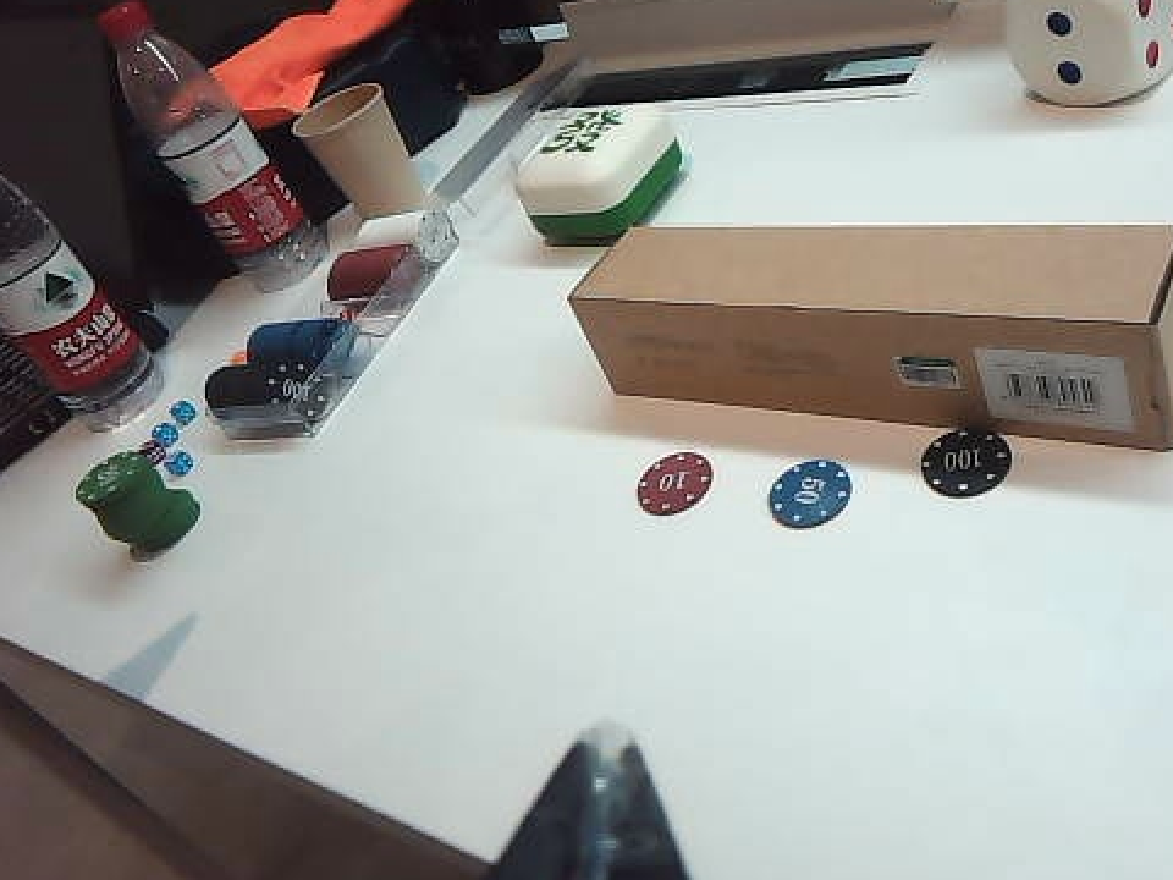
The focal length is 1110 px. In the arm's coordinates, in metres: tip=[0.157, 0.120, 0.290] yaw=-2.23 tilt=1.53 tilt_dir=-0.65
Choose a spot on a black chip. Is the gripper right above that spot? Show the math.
Black chip: at (964, 463)
Spot straight below the gripper: below the image
Gap right in the image ~ 0.026 m
Gap up in the image ~ 0.307 m
Image right, in the arm's axes = (cos(yaw), sin(yaw)) = (cos(-2.23), sin(-2.23)) = (-0.612, -0.790)
Image up, in the arm's axes = (-sin(yaw), cos(yaw)) = (0.790, -0.612)
Move = gap right * image right + gap up * image up = 0.026 * (-0.612, -0.790) + 0.307 * (0.790, -0.612) = (0.227, -0.208) m
Target = tip + move = (0.157, 0.120) + (0.227, -0.208) = (0.384, -0.088) m
Distance to move = sqrt(0.227**2 + (-0.208)**2) = 0.308 m
Lined up (within 0.02 m)? 0.308 >= 0.02, so no
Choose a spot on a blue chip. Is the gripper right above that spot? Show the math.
Blue chip: at (810, 490)
Spot straight below the gripper: below the image
Gap right in the image ~ -0.042 m
Gap up in the image ~ 0.314 m
Image right, in the arm's axes = (cos(yaw), sin(yaw)) = (cos(-2.23), sin(-2.23)) = (-0.612, -0.790)
Image up, in the arm's axes = (-sin(yaw), cos(yaw)) = (0.790, -0.612)
Move = gap right * image right + gap up * image up = -0.042 * (-0.612, -0.790) + 0.314 * (0.790, -0.612) = (0.274, -0.159) m
Target = tip + move = (0.157, 0.120) + (0.274, -0.159) = (0.431, -0.039) m
Distance to move = sqrt(0.274**2 + (-0.159)**2) = 0.317 m
Lined up (within 0.02 m)? 0.317 >= 0.02, so no
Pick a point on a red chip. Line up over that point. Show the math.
Red chip: at (675, 482)
Spot straight below the gripper: below the image
Gap right in the image ~ -0.108 m
Gap up in the image ~ 0.342 m
Image right, in the arm's axes = (cos(yaw), sin(yaw)) = (cos(-2.23), sin(-2.23)) = (-0.612, -0.790)
Image up, in the arm's axes = (-sin(yaw), cos(yaw)) = (0.790, -0.612)
Move = gap right * image right + gap up * image up = -0.108 * (-0.612, -0.790) + 0.342 * (0.790, -0.612) = (0.336, -0.124) m
Target = tip + move = (0.157, 0.120) + (0.336, -0.124) = (0.493, -0.004) m
Distance to move = sqrt(0.336**2 + (-0.124)**2) = 0.358 m
Lined up already (within 0.02 m)? 0.358 >= 0.02, so no
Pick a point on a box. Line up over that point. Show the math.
Box: at (1039, 328)
Spot straight below the gripper: below the image
Gap right in the image ~ 0.070 m
Gap up in the image ~ 0.308 m
Image right, in the arm's axes = (cos(yaw), sin(yaw)) = (cos(-2.23), sin(-2.23)) = (-0.612, -0.790)
Image up, in the arm's axes = (-sin(yaw), cos(yaw)) = (0.790, -0.612)
Move = gap right * image right + gap up * image up = 0.070 * (-0.612, -0.790) + 0.308 * (0.790, -0.612) = (0.200, -0.244) m
Target = tip + move = (0.157, 0.120) + (0.200, -0.244) = (0.357, -0.124) m
Distance to move = sqrt(0.200**2 + (-0.244)**2) = 0.315 m
Lined up already (within 0.02 m)? 0.315 >= 0.02, so no
